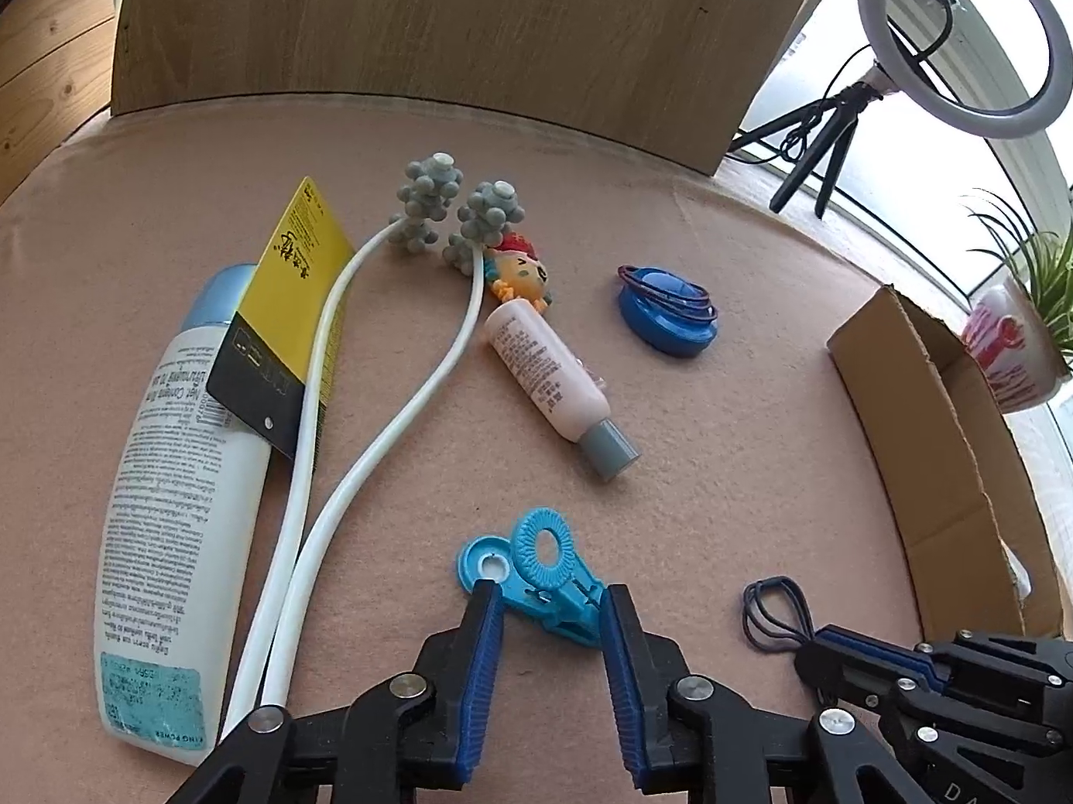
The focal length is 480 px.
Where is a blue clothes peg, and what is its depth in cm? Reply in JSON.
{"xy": [558, 597], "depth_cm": 12.5}
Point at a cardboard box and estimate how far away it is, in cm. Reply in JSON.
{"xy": [937, 432], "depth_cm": 19.4}
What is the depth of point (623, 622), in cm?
10.6
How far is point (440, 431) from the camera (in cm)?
15.1
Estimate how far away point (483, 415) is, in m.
0.160
